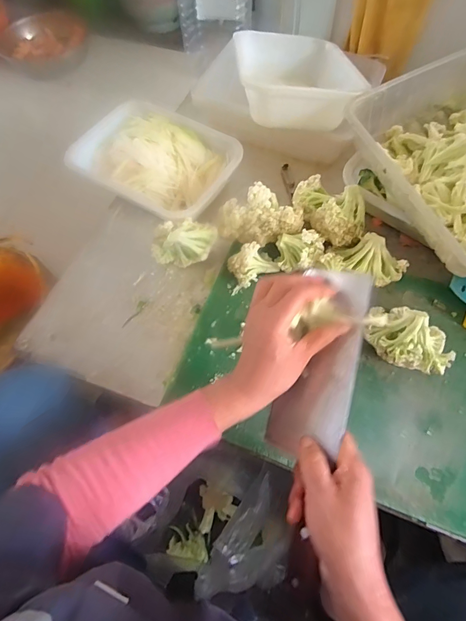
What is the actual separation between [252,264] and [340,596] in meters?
0.377

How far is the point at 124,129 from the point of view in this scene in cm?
66.4

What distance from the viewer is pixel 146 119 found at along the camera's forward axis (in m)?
0.673

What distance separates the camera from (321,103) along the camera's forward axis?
1.781 ft

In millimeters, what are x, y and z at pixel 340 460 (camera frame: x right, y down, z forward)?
(103, 141, 376)

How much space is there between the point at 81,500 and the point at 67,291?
342 mm

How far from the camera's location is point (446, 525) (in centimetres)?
44.8

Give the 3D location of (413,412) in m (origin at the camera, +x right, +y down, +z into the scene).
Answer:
(0.235, 0.129, 0.500)

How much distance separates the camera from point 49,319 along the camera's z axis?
584 mm

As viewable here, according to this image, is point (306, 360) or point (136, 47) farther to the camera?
point (136, 47)

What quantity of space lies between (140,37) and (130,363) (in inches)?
64.28

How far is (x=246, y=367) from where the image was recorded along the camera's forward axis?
0.406m

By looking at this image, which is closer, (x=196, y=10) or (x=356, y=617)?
(x=356, y=617)

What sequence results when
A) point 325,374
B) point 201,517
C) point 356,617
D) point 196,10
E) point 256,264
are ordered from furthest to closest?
1. point 196,10
2. point 201,517
3. point 256,264
4. point 325,374
5. point 356,617

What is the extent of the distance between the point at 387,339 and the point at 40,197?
49.42 inches

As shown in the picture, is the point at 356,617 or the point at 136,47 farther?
the point at 136,47

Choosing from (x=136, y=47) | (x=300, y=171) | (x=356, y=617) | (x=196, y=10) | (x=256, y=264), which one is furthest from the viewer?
(x=136, y=47)

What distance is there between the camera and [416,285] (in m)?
0.575

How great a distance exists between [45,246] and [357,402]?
1.226m

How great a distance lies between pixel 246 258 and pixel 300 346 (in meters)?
0.197

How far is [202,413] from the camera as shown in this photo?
1.292 ft

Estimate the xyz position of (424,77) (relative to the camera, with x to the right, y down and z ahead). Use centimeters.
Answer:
(29.4, -35.7, 52.8)

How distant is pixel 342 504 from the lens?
347 millimetres
